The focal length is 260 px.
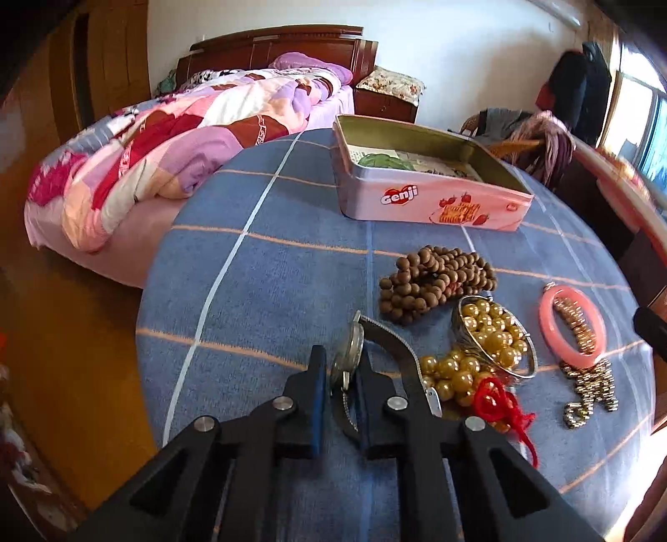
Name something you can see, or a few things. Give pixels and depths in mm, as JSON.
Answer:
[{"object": "watch", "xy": [348, 359], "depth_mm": 104}]

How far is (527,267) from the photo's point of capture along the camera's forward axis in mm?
190

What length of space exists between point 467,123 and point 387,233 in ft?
5.080

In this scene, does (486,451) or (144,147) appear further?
(144,147)

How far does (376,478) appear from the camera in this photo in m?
0.084

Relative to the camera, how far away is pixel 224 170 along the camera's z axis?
0.739 ft

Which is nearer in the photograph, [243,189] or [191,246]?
[191,246]

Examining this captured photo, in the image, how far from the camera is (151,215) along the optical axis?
0.463 m

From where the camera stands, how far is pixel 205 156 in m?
0.421

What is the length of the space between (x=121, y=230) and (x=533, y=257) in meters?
0.814

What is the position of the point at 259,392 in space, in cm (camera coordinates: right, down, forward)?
(-3.5, 4.7, 10.5)

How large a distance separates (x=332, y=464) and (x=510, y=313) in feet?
0.479

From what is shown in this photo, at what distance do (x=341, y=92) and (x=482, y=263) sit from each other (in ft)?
6.062

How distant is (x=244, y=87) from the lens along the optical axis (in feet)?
2.170

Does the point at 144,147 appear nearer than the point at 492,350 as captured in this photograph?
No

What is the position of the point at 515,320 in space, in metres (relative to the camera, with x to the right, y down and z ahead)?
(0.123, 0.022, 0.144)

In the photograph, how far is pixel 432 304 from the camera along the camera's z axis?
0.132 meters

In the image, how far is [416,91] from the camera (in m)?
1.545
